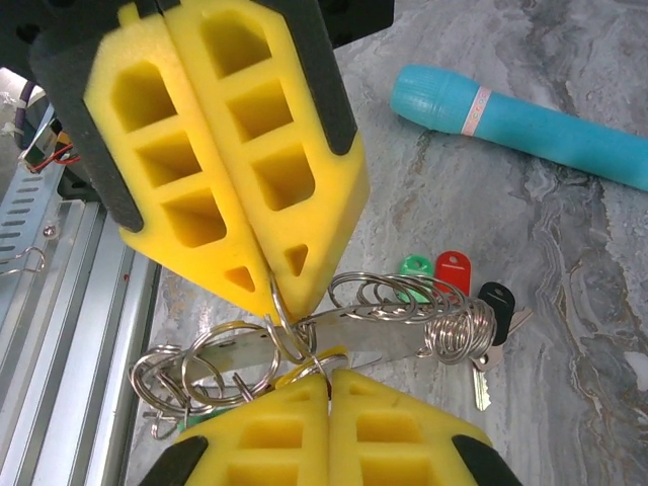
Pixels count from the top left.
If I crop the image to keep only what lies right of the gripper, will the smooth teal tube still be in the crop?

yes

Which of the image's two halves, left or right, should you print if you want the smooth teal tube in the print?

right

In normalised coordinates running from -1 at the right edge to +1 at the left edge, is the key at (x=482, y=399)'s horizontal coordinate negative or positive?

negative

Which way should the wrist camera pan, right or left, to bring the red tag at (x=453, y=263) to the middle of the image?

right

